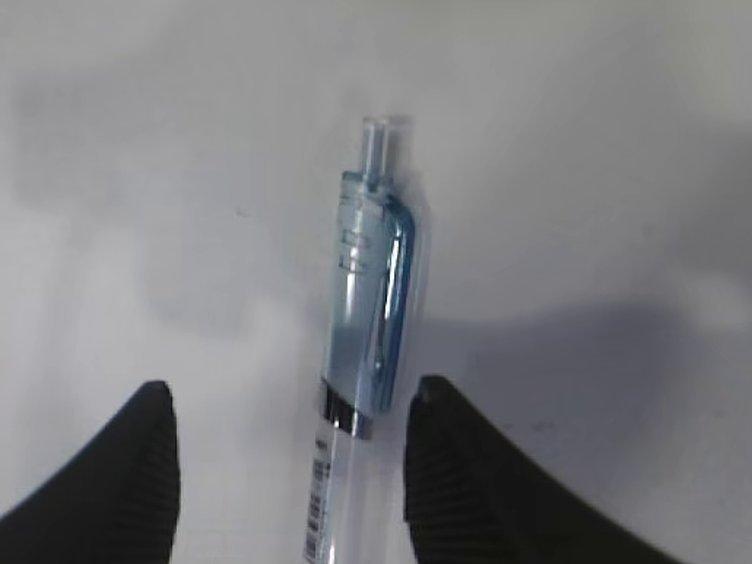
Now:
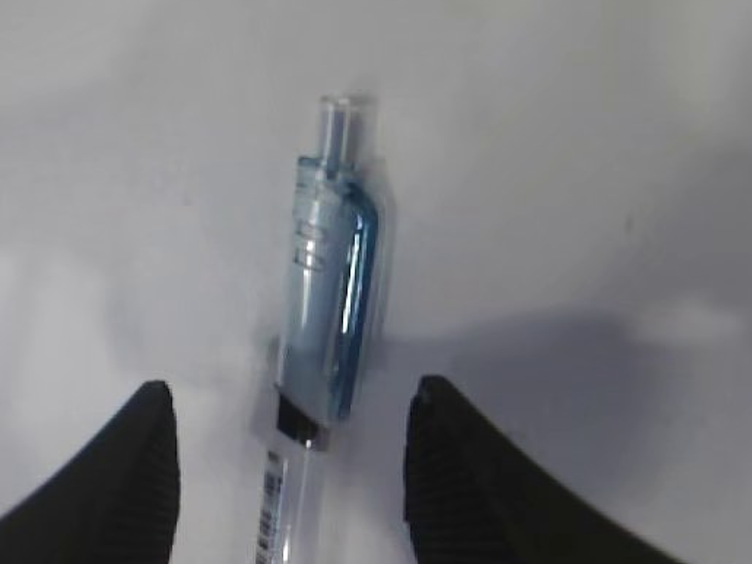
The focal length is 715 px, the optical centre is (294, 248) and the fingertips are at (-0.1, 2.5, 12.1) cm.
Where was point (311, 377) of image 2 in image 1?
[356, 372]
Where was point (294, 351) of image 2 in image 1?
[339, 347]
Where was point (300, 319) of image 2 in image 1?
[344, 318]
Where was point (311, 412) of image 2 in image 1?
[356, 404]
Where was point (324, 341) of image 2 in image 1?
[367, 338]
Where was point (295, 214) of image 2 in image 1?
[340, 223]
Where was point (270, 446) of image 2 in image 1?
[318, 434]
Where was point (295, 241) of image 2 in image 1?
[340, 248]
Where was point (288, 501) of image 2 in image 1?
[335, 487]
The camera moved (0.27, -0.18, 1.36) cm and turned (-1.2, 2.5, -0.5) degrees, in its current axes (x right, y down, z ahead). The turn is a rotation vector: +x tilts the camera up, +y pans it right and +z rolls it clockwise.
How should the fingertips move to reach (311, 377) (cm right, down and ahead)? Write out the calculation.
Same point in image 1: (356, 372)
Lens distortion: small
Corrected for the turn = (356, 372) rotated by (1.2, -2.5, 0.5) degrees = (323, 357)
Shift in y = 357 - 377 = -20 px
Pixels from centre = 357 - 248 = 109 px
Depth = (focal length * move down - pixels from centre * move ahead) / shift = (715 * (-0.18) - 109 * 1.36) / (-20) = (-128.7 - 148.24) / (-20) = -276.94 / (-20) = 13.8 cm
Right of the camera = (x - centre x) * depth / focal length = (311 - 294) * 13.8 / 715 = 0.3 cm
Down from the camera = (y - centre y) * depth / focal length = (377 - 248) * 13.8 / 715 = 2.5 cm
Offset = (right, down, depth) - fingertips = (0.3, 2.5, 13.8) - (-0.1, 2.5, 12.1) = (0.4, 0.0, 1.7) cm
Would closing now pinch that exact spot? no
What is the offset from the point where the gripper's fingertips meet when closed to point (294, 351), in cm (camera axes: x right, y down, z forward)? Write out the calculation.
Same point in image 1: (339, 347)
Lens distortion: small
Corrected for the turn = (339, 347) rotated by (1.2, -2.5, 0.5) degrees = (307, 332)
Shift in y = 332 - 351 = -19 px
Pixels from centre = 332 - 248 = 84 px
Depth = (focal length * move down - pixels from centre * move ahead) / shift = (715 * (-0.18) - 84 * 1.36) / (-19) = (-128.7 - 114.24) / (-19) = -242.94 / (-19) = 12.8 cm
Right of the camera = (x - centre x) * depth / focal length = (294 - 294) * 12.8 / 715 = 0.0 cm
Down from the camera = (y - centre y) * depth / focal length = (351 - 248) * 12.8 / 715 = 1.8 cm
Offset = (right, down, depth) - fingertips = (0.0, 1.8, 12.8) - (-0.1, 2.5, 12.1) = (0.1, -0.7, 0.7) cm
Would closing now pinch that exact spot? maybe
